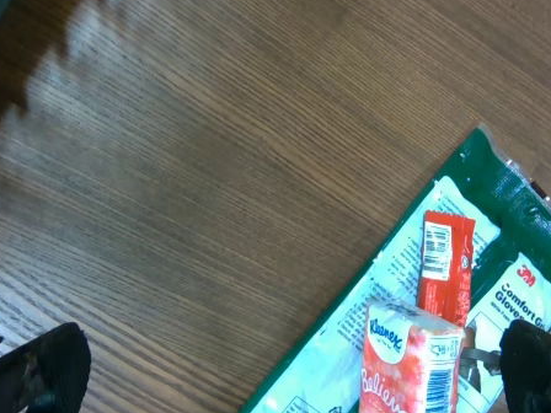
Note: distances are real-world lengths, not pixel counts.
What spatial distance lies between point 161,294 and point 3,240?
0.282 ft

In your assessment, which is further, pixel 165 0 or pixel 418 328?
pixel 165 0

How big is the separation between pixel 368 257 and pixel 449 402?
0.293 ft

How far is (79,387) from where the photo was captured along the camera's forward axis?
0.093 metres

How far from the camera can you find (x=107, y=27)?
0.720 feet

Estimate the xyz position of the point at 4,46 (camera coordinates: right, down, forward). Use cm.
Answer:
(-14.0, -8.3, 21.2)

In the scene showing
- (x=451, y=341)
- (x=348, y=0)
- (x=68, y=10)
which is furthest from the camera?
(x=348, y=0)

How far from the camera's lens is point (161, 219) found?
226 mm

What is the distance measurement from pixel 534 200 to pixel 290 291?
0.569ft

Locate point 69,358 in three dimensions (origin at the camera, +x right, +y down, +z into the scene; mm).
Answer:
(-44, 33, 88)

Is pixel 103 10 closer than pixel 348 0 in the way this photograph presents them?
Yes

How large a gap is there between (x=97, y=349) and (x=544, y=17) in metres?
0.353

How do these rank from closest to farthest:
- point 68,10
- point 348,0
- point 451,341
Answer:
point 451,341, point 68,10, point 348,0

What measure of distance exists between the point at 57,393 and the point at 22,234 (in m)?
0.161

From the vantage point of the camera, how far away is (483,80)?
25.5 cm

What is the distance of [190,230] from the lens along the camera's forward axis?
22.9cm

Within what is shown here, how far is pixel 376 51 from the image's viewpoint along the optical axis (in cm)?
24.3

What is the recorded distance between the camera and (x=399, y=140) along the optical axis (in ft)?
0.809

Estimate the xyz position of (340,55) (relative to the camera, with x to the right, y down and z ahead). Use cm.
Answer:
(3.9, -9.2, 24.0)

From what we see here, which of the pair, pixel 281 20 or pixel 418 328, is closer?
pixel 418 328

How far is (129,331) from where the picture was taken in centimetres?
22.6

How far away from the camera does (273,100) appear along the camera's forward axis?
23.4 cm

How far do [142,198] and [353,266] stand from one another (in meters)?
0.130
